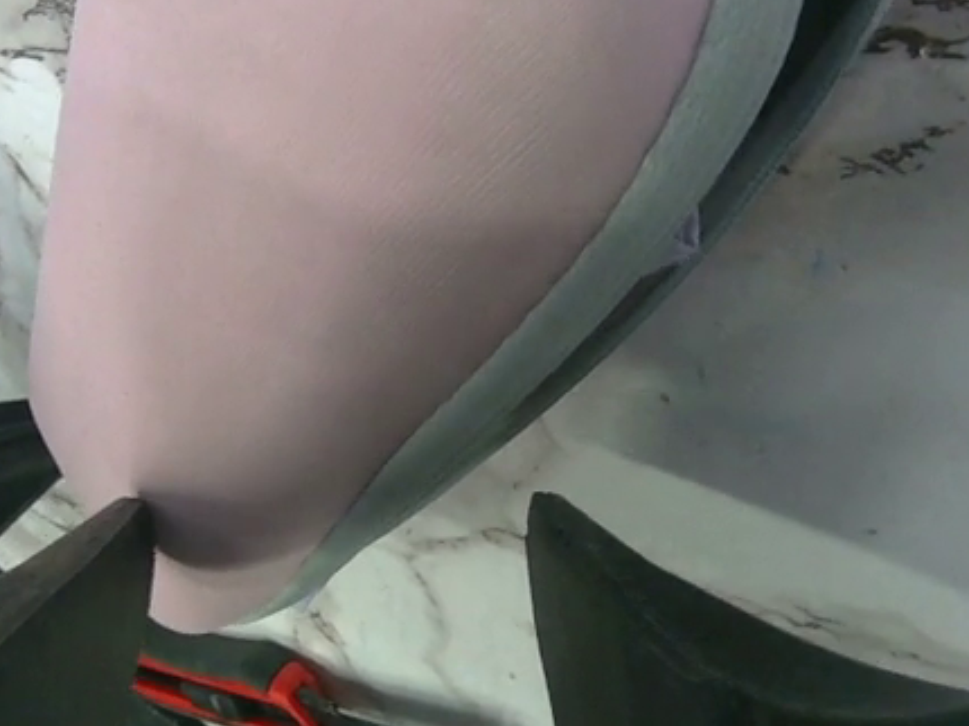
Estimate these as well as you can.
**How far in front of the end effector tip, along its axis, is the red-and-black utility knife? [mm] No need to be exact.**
Roughly 29 mm ahead of the tips.

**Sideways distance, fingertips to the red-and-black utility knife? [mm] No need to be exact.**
That's 33 mm left.

